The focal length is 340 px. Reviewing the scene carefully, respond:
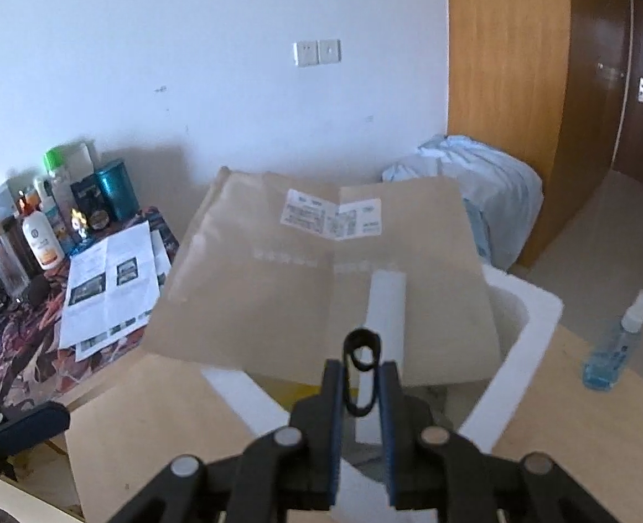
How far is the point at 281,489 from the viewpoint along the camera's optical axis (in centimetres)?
6.2

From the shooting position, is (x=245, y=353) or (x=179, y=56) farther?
(x=179, y=56)

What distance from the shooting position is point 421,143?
1.469 metres

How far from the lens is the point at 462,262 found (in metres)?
0.212

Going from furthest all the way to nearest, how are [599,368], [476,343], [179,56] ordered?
1. [179,56]
2. [599,368]
3. [476,343]

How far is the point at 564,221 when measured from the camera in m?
1.700

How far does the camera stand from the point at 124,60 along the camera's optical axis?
660 millimetres

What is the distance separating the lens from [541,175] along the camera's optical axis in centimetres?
122.7

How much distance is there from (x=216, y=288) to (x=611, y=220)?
2700 mm

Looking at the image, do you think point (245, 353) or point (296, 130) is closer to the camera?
point (245, 353)

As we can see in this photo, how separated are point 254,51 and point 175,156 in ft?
1.266

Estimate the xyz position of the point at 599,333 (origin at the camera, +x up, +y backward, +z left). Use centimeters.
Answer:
(-30.5, -111.2, -123.4)

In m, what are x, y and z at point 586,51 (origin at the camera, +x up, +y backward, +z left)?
(1.009, -0.963, -1.159)

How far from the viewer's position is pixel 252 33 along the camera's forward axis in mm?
830

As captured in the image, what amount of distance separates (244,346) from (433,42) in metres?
1.549

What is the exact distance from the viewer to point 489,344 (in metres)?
0.174

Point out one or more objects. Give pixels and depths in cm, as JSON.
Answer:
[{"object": "brown padded envelope", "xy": [304, 295], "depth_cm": 21.5}, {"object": "white foam box", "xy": [525, 345], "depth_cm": 15.5}, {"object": "blue spray bottle", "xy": [614, 345], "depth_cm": 23.1}, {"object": "white foam strip", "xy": [387, 306], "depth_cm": 19.7}]

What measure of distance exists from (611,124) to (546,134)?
1707 millimetres
